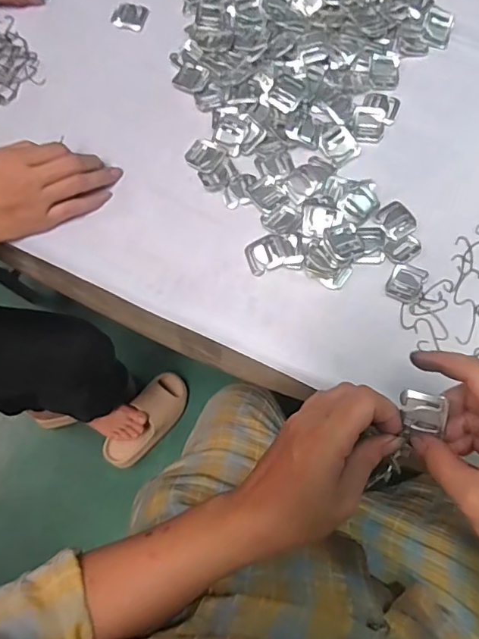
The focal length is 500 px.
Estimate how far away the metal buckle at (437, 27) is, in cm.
51.2
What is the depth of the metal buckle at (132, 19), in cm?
53.3
